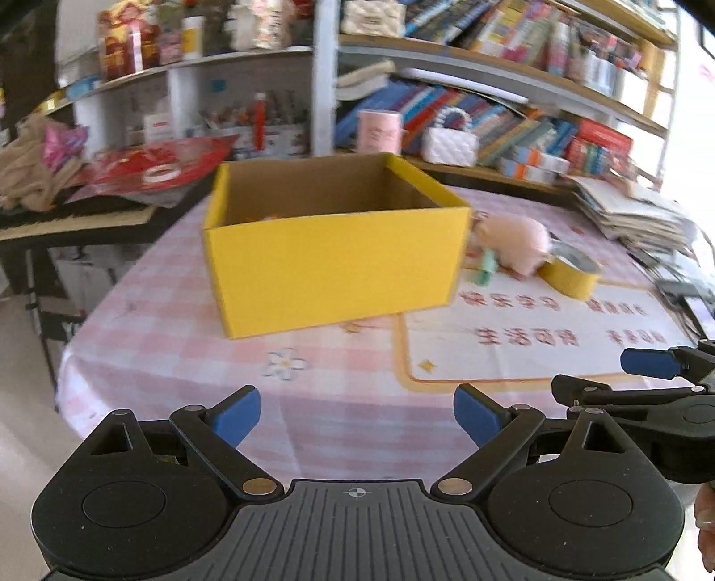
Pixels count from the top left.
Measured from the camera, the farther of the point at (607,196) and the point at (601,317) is the point at (607,196).
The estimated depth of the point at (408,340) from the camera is thirteen inches.
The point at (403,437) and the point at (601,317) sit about thirteen inches from each other.
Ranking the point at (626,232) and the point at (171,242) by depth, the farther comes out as the point at (626,232).
